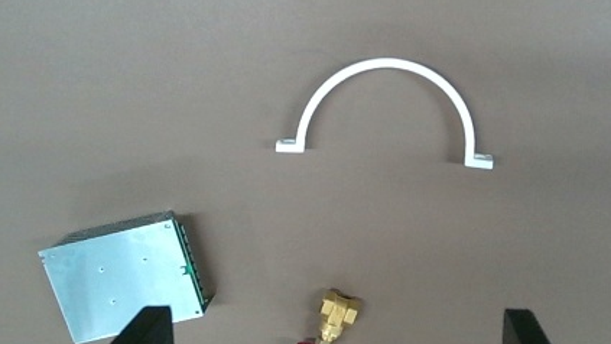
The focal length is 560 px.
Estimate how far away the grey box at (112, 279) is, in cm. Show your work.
Actual span ~ 13.3 cm
Opposite edges: (55, 293), (192, 262)
Apparent span = sqrt((192 - 55)**2 + (293 - 262)**2) = 140 px
Depth = focal length * actual span / apparent span = 560 * 13.3 / 140 = 53.2 cm
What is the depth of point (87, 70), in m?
0.515
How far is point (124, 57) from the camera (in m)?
0.513
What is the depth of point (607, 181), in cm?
53.8
